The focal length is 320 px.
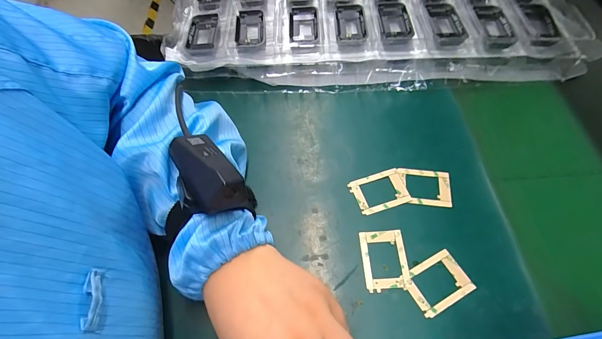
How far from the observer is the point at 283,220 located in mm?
318

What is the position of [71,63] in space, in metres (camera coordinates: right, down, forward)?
(-0.167, -0.077, 0.230)

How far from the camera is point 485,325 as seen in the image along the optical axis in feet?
0.86

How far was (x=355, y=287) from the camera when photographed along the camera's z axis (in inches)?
11.11

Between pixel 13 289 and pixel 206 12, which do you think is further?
pixel 206 12

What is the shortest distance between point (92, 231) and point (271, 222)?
0.16m

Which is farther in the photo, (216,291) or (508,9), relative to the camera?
(508,9)

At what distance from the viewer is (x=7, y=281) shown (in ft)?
0.51

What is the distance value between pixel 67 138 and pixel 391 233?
0.27 metres

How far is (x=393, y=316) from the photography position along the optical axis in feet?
0.88

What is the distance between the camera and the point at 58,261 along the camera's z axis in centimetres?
17.7

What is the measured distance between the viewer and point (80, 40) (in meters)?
0.25

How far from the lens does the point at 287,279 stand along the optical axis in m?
0.23

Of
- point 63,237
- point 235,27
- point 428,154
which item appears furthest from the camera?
point 235,27

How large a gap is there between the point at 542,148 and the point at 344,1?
30.1 centimetres

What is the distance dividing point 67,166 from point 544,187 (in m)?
0.43

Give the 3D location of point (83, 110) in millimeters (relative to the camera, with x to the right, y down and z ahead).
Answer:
(-161, -44, 235)

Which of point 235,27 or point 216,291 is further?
point 235,27

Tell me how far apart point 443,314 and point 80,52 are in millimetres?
358

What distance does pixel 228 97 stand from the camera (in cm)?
41.1

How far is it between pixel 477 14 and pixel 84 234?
48.2 cm

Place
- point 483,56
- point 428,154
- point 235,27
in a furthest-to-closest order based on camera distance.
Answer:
point 235,27 → point 483,56 → point 428,154

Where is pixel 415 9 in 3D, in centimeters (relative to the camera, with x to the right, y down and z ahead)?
(15.2, -21.3, 42.0)
